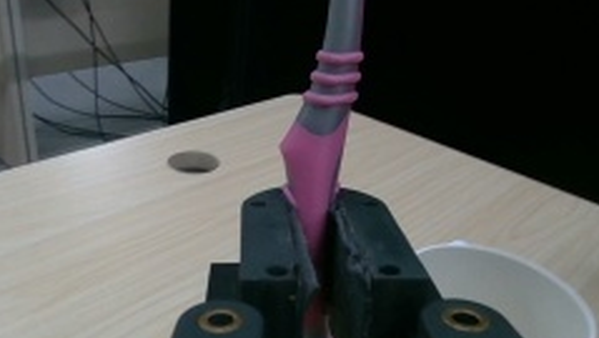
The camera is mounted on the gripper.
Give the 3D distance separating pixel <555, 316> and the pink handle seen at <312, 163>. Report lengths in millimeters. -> Around 183 mm
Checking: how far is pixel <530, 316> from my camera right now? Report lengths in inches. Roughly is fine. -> Around 10 in
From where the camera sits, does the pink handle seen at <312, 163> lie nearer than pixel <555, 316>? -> Yes
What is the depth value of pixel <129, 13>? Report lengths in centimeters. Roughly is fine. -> Around 173 cm
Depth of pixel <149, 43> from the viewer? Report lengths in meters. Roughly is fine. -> Around 1.83 m
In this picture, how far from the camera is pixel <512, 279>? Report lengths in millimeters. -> Around 252 mm
